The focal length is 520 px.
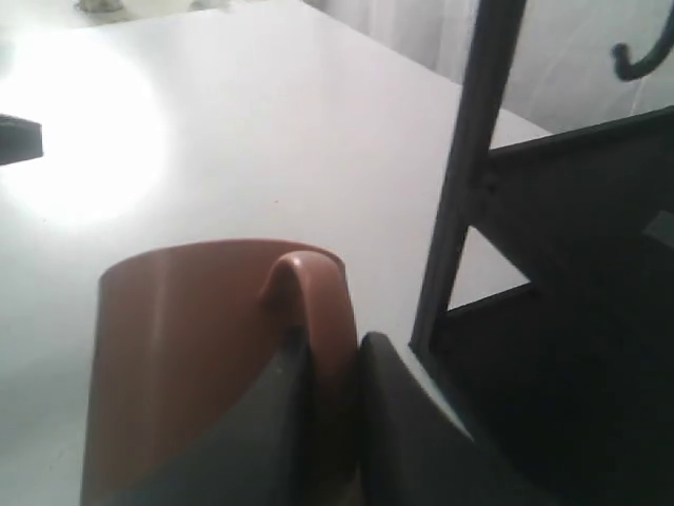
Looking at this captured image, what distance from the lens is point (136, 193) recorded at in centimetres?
58.3

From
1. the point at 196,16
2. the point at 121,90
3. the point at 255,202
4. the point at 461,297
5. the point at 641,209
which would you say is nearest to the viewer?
the point at 641,209

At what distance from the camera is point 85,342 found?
42.6 cm

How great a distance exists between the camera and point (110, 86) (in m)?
0.788

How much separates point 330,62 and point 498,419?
2.182 ft

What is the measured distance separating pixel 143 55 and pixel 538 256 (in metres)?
0.808

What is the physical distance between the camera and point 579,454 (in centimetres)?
35.5

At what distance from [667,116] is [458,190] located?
7.32 inches

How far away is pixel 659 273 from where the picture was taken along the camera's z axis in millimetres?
264

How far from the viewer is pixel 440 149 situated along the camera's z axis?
672 mm

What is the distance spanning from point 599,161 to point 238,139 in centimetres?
45.4

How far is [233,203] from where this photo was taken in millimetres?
573

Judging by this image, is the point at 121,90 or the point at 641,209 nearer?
the point at 641,209

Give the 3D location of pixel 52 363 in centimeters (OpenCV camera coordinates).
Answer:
(-22.2, 10.5, 41.0)

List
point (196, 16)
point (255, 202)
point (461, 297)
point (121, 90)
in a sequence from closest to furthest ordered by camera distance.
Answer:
1. point (461, 297)
2. point (255, 202)
3. point (121, 90)
4. point (196, 16)

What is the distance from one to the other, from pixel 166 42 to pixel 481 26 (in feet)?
2.631

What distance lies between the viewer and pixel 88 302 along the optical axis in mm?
459

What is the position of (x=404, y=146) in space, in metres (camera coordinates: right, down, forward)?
(0.090, -0.108, 0.675)

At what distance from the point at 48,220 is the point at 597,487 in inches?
21.25

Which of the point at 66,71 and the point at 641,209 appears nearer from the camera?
the point at 641,209

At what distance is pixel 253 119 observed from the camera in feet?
2.365

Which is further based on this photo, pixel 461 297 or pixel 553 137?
pixel 461 297

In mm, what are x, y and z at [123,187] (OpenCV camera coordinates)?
(-240, -48, 593)
